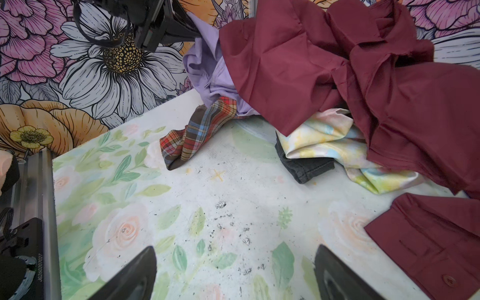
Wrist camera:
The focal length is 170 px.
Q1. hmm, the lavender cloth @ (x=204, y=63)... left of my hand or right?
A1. left

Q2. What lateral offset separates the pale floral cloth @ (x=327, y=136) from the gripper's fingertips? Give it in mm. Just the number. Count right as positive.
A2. 134

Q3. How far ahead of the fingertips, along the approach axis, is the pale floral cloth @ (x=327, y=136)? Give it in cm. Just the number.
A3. 16.3

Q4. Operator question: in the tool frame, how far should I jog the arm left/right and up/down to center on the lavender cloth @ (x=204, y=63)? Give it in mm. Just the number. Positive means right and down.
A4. [-60, -97]

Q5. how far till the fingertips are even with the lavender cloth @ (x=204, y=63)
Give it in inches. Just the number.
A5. 12.9

